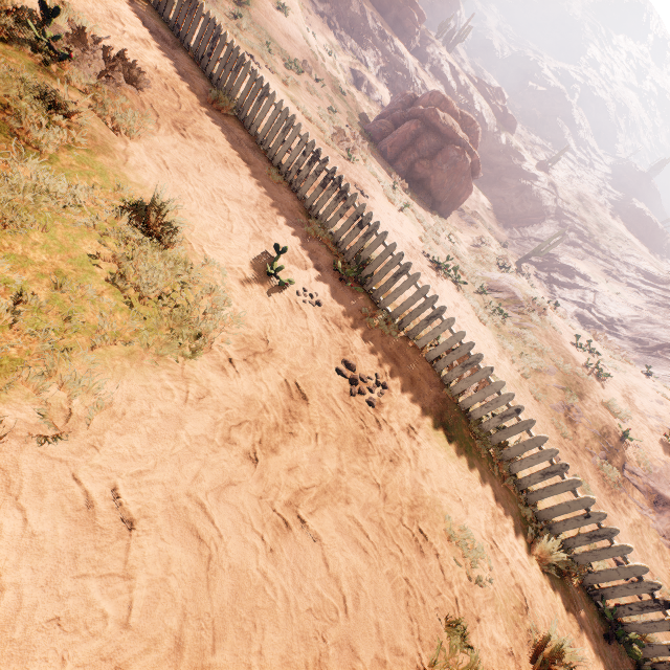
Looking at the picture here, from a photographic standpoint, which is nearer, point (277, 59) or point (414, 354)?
point (414, 354)

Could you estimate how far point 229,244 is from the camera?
444cm

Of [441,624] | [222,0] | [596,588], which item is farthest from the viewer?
[222,0]

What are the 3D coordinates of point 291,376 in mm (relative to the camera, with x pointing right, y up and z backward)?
(-496, -472, -3826)

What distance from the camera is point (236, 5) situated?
16625 mm

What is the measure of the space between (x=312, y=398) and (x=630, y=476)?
1095 cm

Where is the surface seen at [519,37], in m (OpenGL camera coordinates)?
(42.54, 68.57, -77.12)

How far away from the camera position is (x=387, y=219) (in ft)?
34.5

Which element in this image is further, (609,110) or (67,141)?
(609,110)

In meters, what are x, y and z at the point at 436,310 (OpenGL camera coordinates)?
(1.77, 0.43, -5.87)

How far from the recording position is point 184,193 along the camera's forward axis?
14.7ft

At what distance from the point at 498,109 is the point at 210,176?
2370 inches

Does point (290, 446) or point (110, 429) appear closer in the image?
point (110, 429)

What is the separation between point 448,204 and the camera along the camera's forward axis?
23.0 metres

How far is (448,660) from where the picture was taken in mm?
2637

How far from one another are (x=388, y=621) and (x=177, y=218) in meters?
4.23

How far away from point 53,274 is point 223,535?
2307 mm

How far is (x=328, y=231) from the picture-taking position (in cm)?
689

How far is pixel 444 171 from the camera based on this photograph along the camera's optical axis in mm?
20562

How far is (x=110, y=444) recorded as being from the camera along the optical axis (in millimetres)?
2232

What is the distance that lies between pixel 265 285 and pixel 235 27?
562 inches

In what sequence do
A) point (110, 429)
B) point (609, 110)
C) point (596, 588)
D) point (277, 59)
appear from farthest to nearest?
point (609, 110)
point (277, 59)
point (596, 588)
point (110, 429)

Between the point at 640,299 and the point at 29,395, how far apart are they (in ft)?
164
